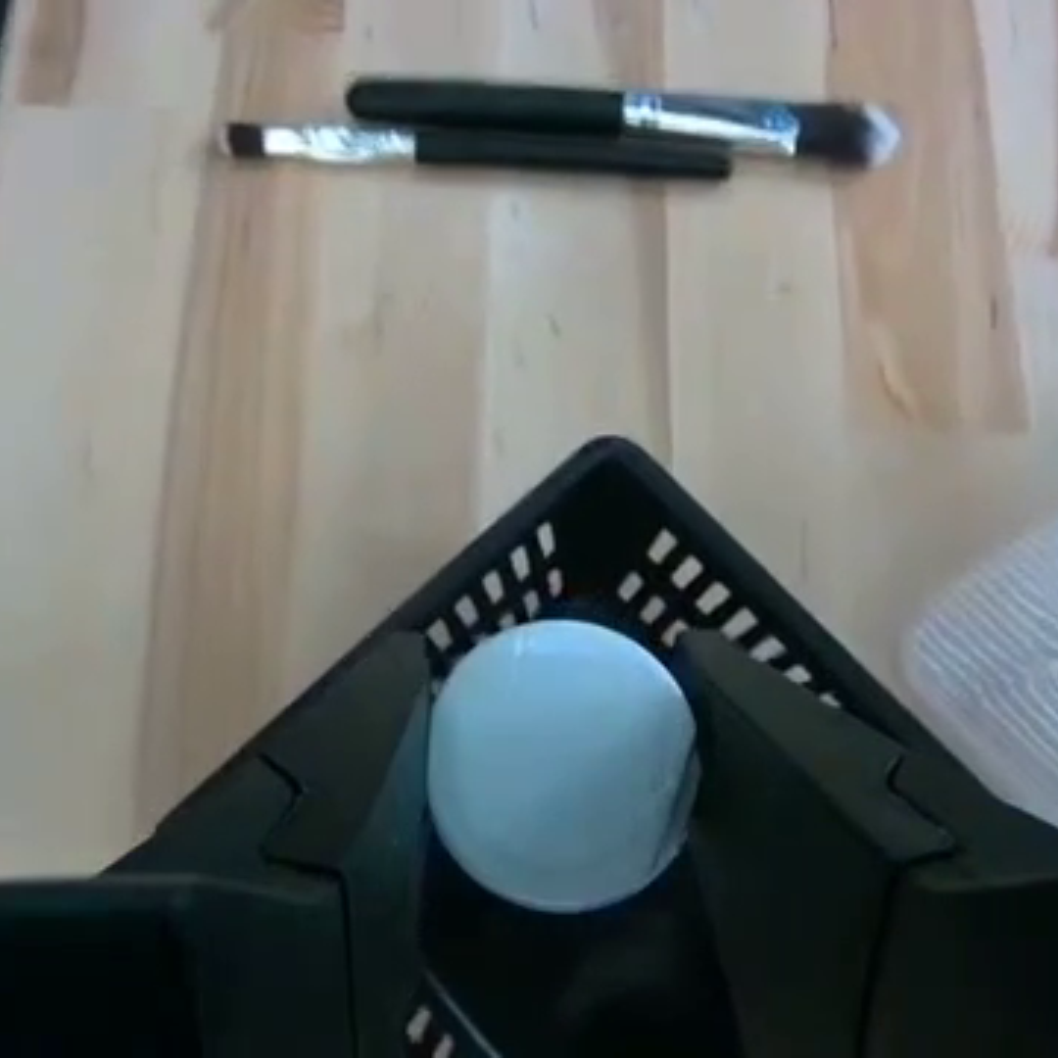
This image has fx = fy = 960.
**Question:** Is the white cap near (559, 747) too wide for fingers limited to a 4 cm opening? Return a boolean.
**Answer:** false

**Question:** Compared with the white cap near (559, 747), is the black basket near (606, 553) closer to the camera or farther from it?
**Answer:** farther

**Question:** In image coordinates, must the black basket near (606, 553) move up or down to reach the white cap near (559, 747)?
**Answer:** down

